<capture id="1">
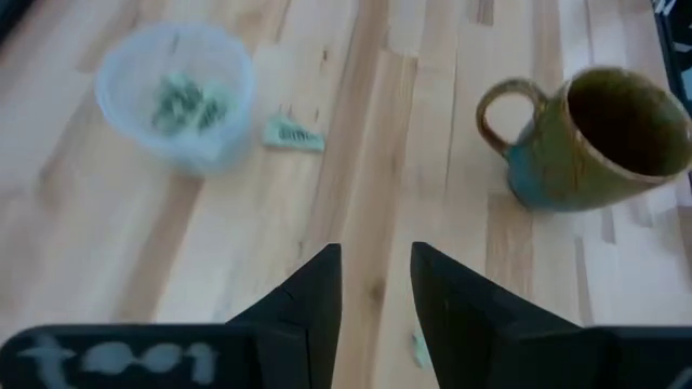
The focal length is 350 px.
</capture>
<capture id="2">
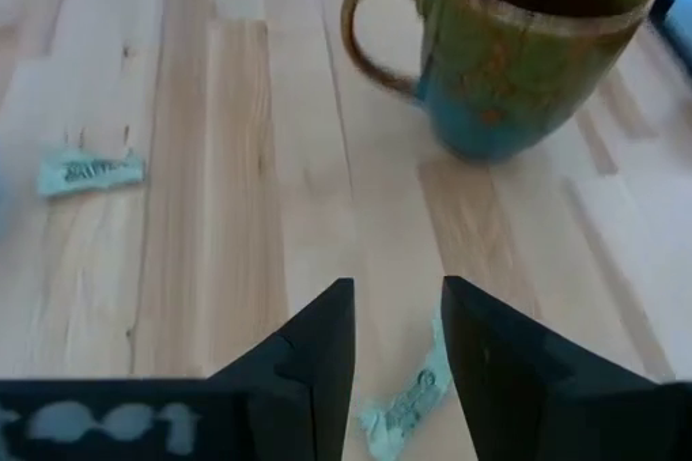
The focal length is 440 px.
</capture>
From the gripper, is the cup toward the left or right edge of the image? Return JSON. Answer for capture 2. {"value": "right"}
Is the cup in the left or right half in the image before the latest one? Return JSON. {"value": "right"}
